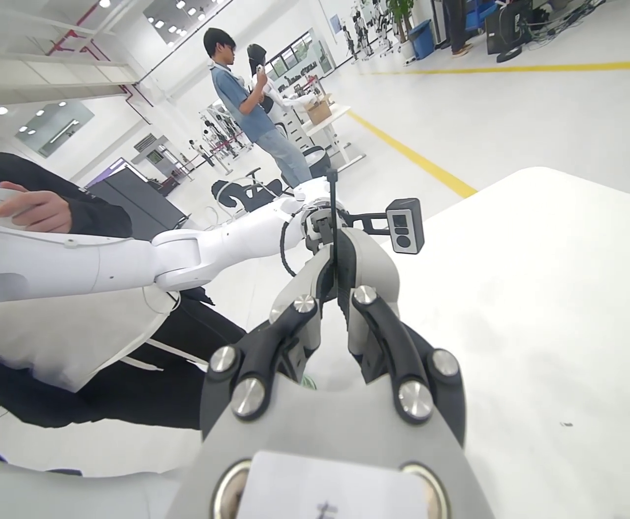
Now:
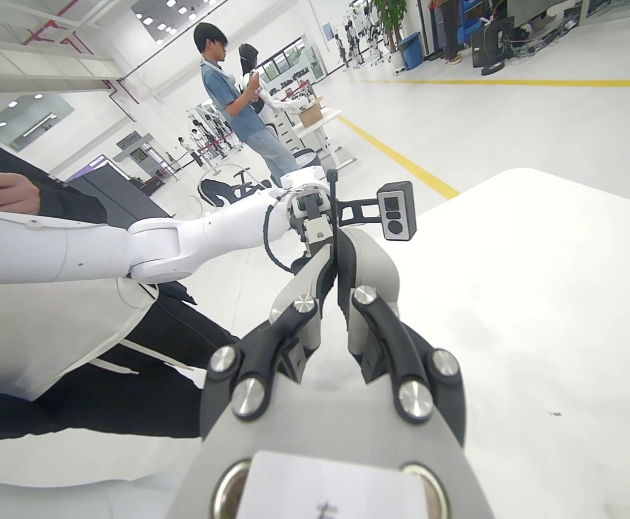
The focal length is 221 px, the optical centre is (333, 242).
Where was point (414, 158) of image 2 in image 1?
[425, 153]
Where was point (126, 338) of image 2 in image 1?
[151, 337]
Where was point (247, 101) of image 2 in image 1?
[256, 101]
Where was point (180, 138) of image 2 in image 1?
[192, 140]
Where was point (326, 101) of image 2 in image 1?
[335, 96]
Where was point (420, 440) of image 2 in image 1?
on the gripper
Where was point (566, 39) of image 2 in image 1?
[591, 18]
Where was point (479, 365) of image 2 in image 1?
[488, 371]
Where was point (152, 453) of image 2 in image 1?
[176, 442]
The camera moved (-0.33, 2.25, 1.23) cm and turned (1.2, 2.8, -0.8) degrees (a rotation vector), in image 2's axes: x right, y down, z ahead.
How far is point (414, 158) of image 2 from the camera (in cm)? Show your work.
Match in image 1: (425, 153)
Lens distortion: small
Corrected for the turn = (425, 153) rotated by (-1.2, -2.8, 0.8) degrees = (413, 161)
Disparity in y = 161 - 158 = 3 px, too small to triangulate
Depth ≈ 225.8 cm
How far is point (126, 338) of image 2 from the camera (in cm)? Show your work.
Match in image 1: (151, 337)
Lens distortion: small
Corrected for the turn = (151, 337) rotated by (-1.2, -2.8, 0.8) degrees = (129, 344)
Disparity in y = 344 - 338 = 6 px, too small to triangulate
Depth ≈ 56.6 cm
